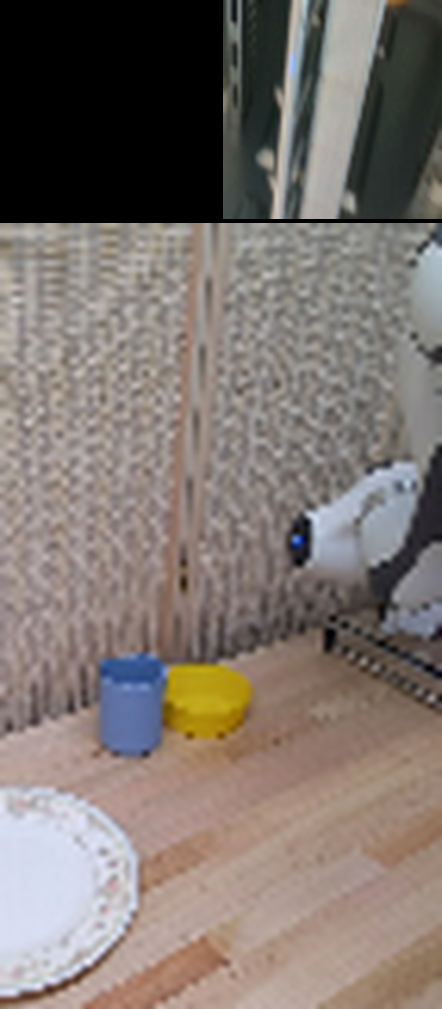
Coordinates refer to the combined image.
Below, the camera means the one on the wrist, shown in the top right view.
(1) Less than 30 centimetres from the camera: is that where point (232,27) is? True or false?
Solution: True.
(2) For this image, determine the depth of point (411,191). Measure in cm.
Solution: 26.0
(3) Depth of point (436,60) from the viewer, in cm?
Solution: 30.7
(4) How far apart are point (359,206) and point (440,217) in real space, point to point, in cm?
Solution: 4.5
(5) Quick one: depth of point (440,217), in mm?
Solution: 256
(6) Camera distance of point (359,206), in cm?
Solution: 25.1
